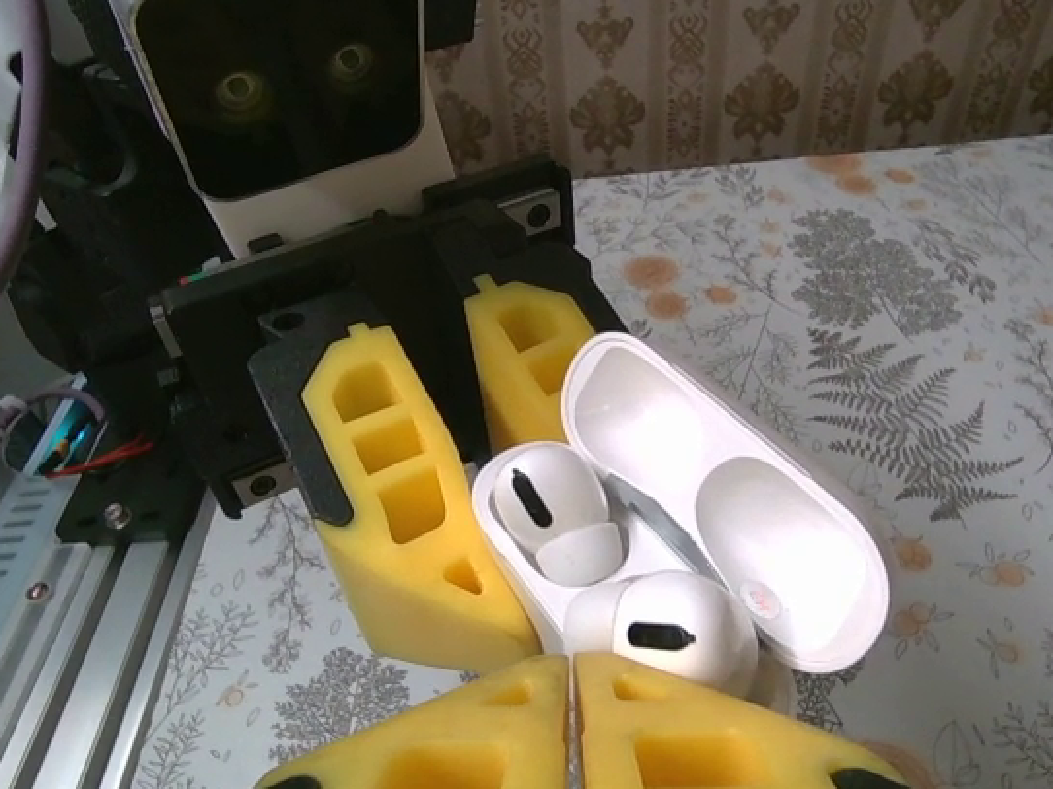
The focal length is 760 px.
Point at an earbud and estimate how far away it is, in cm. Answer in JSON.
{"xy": [550, 502], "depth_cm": 10.6}
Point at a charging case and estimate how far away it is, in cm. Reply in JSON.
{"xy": [793, 545], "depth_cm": 9.5}
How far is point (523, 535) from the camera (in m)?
0.108
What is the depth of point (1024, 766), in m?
0.297
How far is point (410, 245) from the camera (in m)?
0.158
